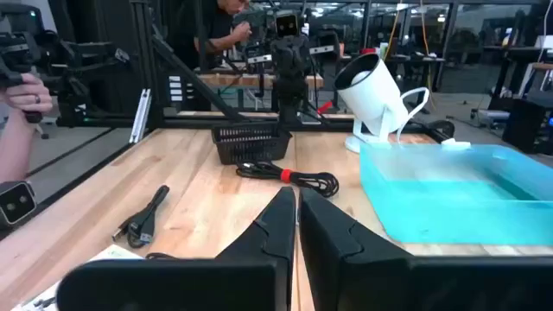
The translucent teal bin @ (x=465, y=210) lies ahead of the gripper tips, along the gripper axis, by 19 centimetres.
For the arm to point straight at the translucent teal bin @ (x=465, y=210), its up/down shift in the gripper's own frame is 12 centimetres down.
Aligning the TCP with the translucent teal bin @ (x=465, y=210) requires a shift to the right.
